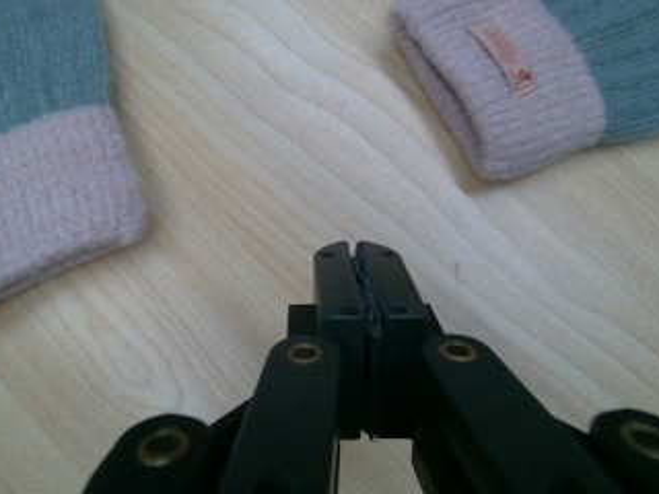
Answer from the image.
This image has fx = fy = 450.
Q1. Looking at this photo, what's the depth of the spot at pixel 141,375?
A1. ~0.149 meters

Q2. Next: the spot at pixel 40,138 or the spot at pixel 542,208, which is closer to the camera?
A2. The spot at pixel 40,138

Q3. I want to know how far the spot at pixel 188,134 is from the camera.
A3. ~0.167 meters

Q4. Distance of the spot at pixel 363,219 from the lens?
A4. ~0.167 meters

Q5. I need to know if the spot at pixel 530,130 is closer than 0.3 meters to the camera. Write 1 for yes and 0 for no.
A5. 1

